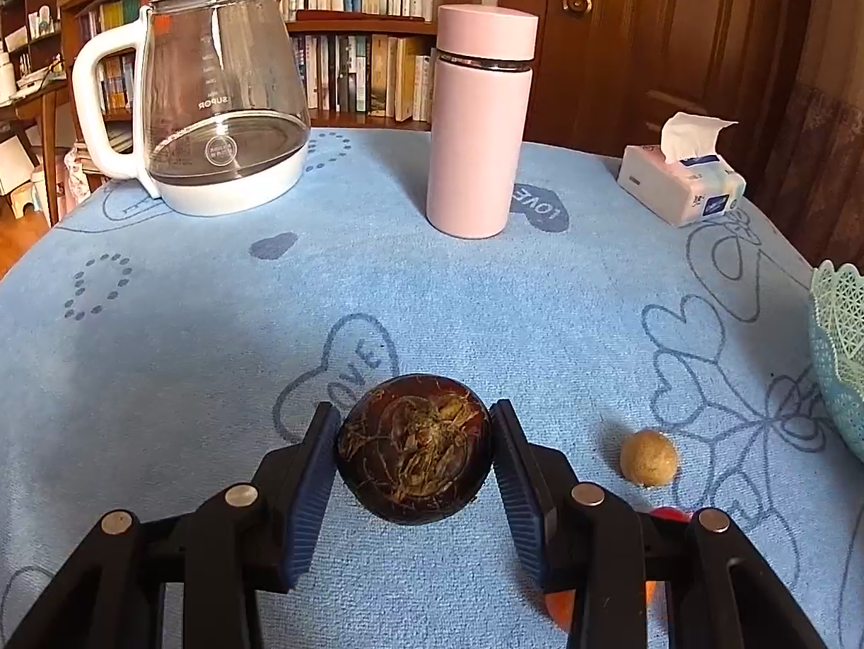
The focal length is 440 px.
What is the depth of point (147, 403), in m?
0.183
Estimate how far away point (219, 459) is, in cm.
16.9
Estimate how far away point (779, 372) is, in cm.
22.1
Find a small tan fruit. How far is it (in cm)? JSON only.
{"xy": [648, 461], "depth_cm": 16.0}
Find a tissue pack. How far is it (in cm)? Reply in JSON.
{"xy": [684, 180], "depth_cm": 33.3}
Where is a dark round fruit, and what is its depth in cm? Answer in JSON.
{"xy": [412, 445], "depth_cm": 10.1}
